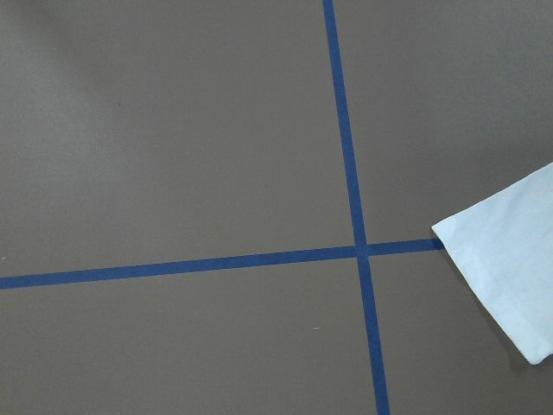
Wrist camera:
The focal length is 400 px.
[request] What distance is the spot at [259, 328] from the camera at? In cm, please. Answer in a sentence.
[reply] The range from the camera to the spot at [259, 328] is 33.1 cm.
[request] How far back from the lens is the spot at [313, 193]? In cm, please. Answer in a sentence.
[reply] Looking through the camera, the spot at [313, 193] is about 35.5 cm away.
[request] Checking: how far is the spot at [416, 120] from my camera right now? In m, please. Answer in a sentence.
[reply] From where the picture was taken, the spot at [416, 120] is about 0.368 m away.
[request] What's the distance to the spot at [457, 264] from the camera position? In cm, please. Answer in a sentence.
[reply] Relative to the camera, the spot at [457, 264] sits at a depth of 33.6 cm.
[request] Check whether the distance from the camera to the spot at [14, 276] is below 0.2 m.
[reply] No
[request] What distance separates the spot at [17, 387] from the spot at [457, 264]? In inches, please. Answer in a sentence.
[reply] The spot at [457, 264] lies at a distance from the spot at [17, 387] of about 14.8 in.
